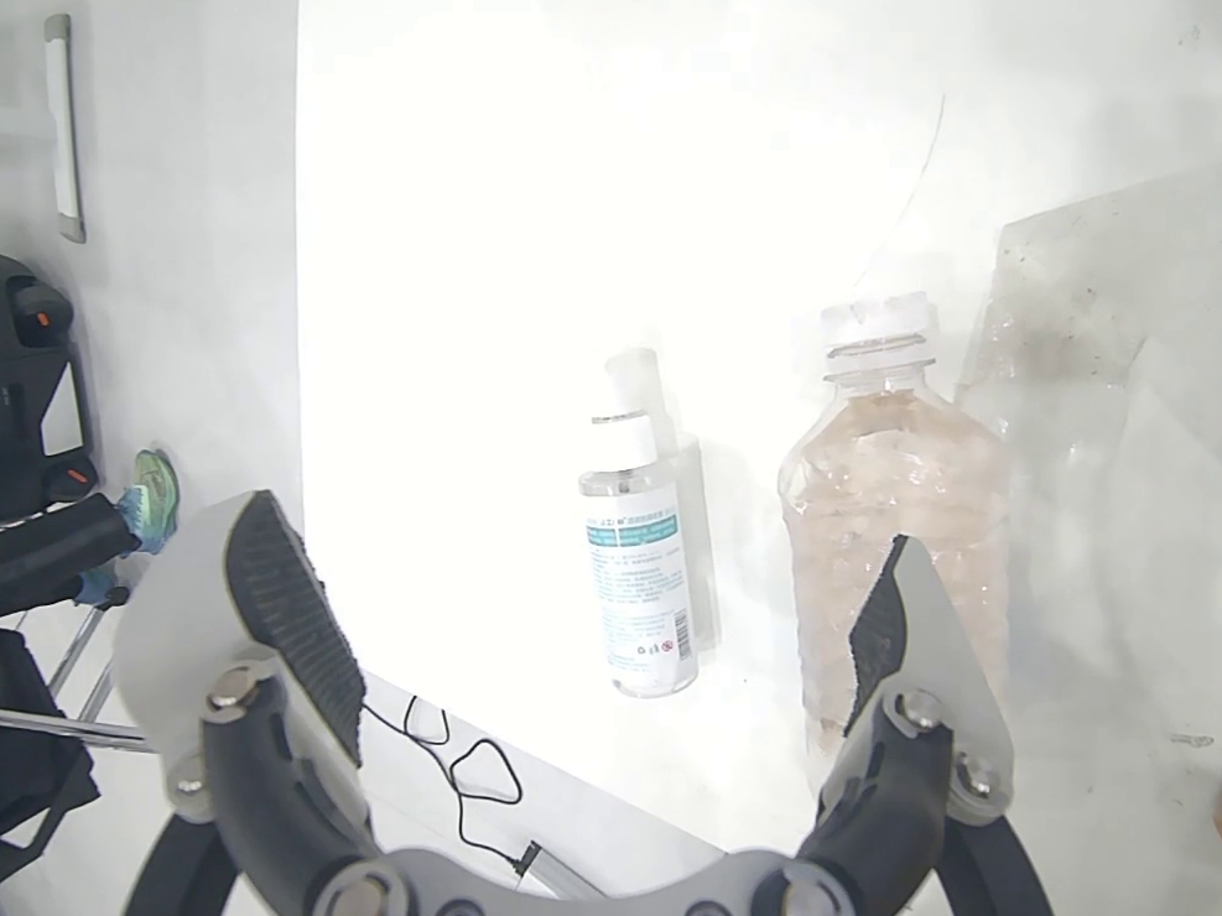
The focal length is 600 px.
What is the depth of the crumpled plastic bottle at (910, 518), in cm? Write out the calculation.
Actual size ≈ 6.4 cm
Edge pixels: (787, 533), (1005, 507)
Size in pixels = √((1005 - 787)² + (533 - 507)²) = 220 px
Distance = focal length × actual size / size in pixels = 600 × 6.4 / 220 = 17.5 cm
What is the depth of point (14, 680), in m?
1.129
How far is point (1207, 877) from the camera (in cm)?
20.3
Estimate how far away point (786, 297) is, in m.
0.212
